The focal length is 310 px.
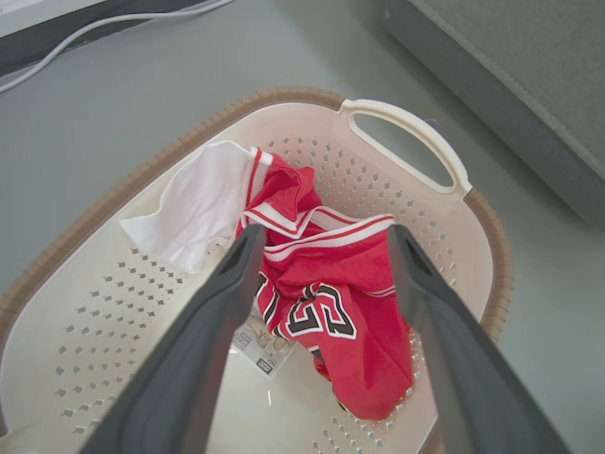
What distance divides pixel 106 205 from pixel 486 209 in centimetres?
23.0

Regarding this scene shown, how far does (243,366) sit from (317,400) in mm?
70

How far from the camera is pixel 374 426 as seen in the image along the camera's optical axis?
7.90 inches

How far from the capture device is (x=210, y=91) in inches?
14.66

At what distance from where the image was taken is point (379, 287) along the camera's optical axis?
0.231m

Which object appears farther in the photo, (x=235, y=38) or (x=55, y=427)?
(x=235, y=38)

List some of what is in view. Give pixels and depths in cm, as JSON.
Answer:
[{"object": "small paper label", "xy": [262, 347], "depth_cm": 27.6}]

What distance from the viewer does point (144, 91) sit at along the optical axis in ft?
1.177

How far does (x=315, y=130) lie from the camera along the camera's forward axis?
0.790ft

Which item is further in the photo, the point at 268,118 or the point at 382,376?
the point at 268,118

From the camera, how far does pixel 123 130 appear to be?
33.7cm

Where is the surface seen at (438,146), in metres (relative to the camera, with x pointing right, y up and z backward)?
(0.090, 0.053, -0.196)

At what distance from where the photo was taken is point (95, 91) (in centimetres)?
35.0

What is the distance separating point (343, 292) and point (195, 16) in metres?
0.430

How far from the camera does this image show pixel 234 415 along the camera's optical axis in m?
0.256

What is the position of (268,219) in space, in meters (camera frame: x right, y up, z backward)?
(-0.025, 0.006, -0.232)

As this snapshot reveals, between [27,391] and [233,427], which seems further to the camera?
[233,427]

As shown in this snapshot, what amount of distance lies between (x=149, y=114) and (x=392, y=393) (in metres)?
0.364
